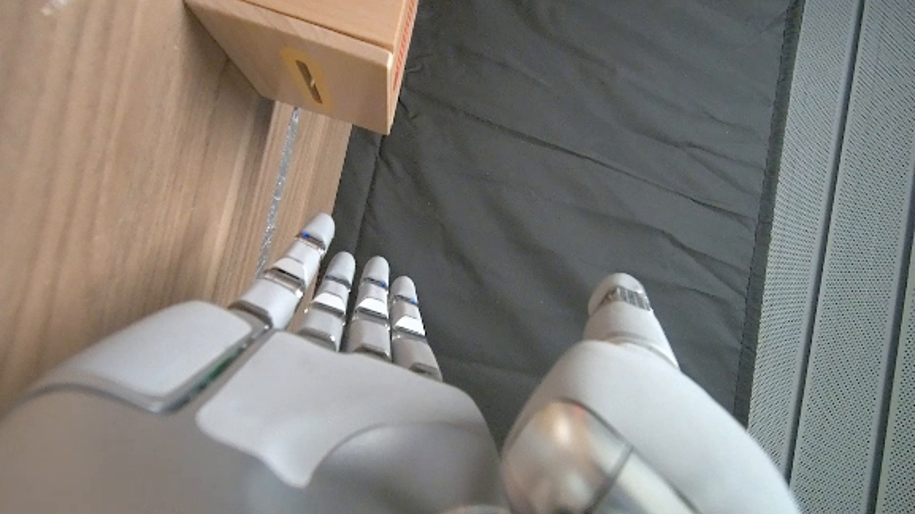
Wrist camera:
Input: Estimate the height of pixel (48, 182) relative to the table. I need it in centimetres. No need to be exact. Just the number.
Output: 0
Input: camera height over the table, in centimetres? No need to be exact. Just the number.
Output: 11
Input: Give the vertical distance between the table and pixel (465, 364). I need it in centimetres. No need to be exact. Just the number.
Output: 27
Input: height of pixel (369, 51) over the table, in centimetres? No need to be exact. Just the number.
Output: 8
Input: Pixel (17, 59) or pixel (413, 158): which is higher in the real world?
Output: pixel (413, 158)
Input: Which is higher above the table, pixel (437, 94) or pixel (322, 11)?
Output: pixel (437, 94)
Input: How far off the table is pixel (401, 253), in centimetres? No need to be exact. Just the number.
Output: 12
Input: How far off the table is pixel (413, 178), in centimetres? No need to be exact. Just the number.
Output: 12
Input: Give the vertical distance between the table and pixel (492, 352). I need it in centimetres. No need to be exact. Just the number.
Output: 32
